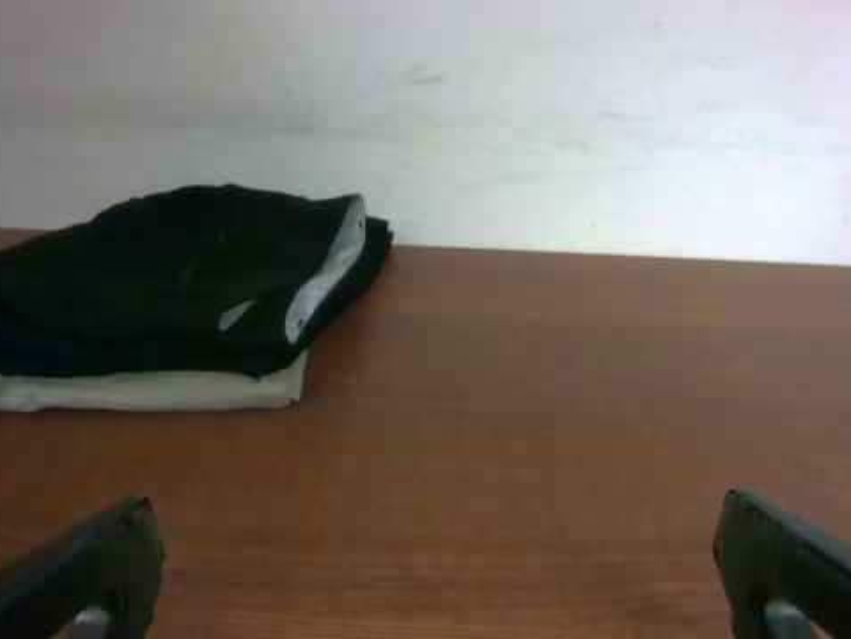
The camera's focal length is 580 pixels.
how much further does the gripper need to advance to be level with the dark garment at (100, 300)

Estimated 27.4 cm.

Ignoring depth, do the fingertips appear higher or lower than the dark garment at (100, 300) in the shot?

In the shot, the fingertips appear lower than the dark garment at (100, 300).

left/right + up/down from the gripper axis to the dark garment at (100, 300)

Move the gripper 22.7 cm to the left and 8.2 cm down.

